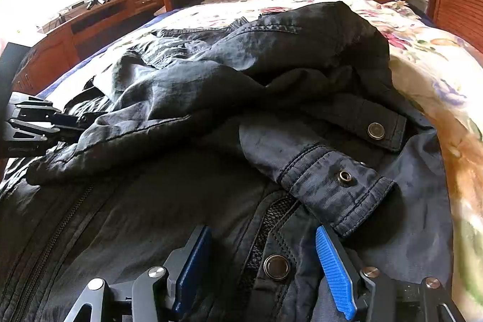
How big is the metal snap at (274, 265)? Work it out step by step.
Real size ≈ 1.4 cm
Edges: (264, 261), (289, 273)
Size in the image = √((289 - 264)² + (273 - 261)²) = 28 px
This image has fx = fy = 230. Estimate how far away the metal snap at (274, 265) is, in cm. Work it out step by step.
Depth = focal length × real size / size in the image = 230 × 1.4 / 28 = 11.5 cm
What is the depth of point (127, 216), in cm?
11.4
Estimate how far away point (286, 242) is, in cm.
11.4
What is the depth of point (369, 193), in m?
0.11
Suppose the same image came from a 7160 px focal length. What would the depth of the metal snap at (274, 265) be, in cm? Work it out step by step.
Depth = focal length × real size / size in the image = 7160 × 1.4 / 28 = 358.0 cm
